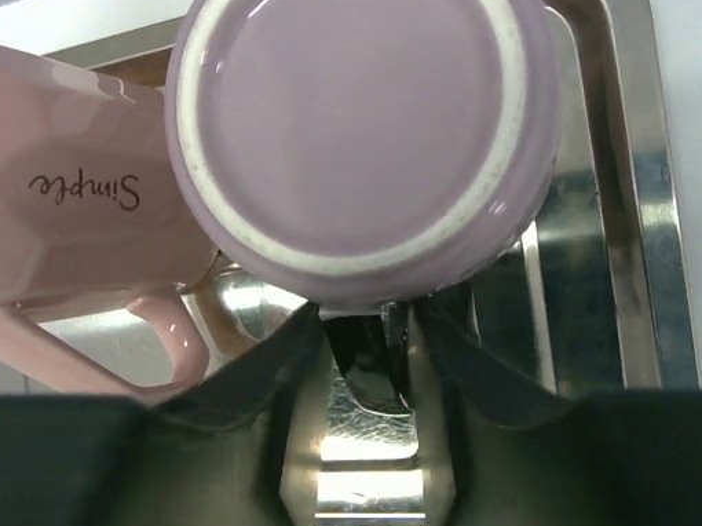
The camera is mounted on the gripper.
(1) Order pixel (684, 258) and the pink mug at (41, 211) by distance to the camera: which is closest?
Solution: the pink mug at (41, 211)
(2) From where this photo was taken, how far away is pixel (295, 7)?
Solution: 10.7 cm
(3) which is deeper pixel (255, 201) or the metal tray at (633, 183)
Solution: the metal tray at (633, 183)
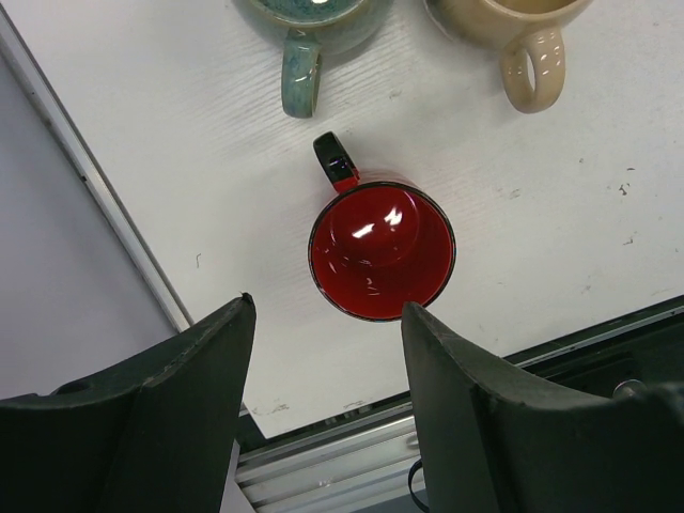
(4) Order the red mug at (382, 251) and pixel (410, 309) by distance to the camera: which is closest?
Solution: pixel (410, 309)
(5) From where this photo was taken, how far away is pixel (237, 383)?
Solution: 12.9 cm
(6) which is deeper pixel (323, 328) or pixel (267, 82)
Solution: pixel (323, 328)
